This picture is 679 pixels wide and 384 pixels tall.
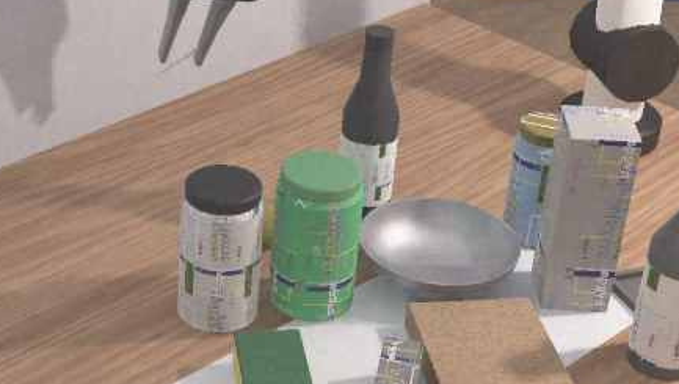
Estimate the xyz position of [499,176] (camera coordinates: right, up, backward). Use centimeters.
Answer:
(18.6, 1.8, -179.9)

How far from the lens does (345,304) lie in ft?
4.985

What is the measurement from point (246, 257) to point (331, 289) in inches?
3.82

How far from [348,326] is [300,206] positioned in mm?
145

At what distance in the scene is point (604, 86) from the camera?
184.1 centimetres

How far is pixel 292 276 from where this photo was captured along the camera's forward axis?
1487mm

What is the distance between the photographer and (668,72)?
71.70 inches

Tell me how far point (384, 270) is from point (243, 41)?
0.528m

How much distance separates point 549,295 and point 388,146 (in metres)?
0.226

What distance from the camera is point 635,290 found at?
5.278ft

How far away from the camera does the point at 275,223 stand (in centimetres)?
148.6

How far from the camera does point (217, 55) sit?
1925 mm

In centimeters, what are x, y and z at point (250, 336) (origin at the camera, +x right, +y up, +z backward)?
(-8.3, -13.4, -142.5)

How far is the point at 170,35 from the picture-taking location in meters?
1.631
